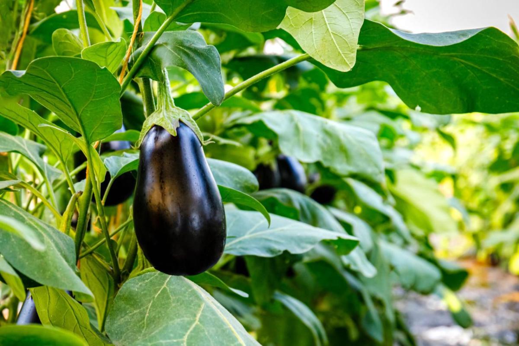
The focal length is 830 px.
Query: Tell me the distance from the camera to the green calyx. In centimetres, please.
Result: It's about 81.9 centimeters away.
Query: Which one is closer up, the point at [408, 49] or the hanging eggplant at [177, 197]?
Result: The hanging eggplant at [177, 197] is closer to the camera.
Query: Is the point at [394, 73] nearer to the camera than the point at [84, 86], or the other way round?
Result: The point at [84, 86] is in front.
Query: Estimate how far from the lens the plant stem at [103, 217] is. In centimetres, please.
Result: About 85.0 centimeters.
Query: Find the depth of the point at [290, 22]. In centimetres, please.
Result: Close to 84.3 centimeters.
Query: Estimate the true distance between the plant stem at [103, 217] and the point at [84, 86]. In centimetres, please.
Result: That's roughly 14.7 centimeters.
